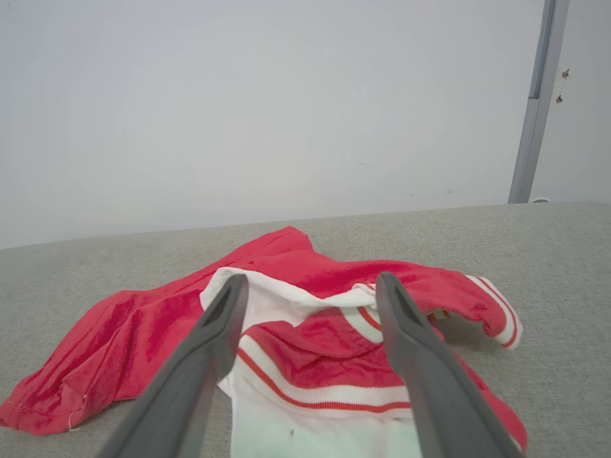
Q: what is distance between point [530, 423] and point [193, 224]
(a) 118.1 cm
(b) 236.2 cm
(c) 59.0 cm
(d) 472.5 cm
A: (c) 59.0 cm
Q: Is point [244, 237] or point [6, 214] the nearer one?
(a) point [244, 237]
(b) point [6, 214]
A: (a) point [244, 237]
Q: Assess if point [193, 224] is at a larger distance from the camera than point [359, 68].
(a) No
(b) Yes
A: (b) Yes
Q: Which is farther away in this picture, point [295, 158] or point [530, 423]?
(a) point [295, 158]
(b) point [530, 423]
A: (a) point [295, 158]
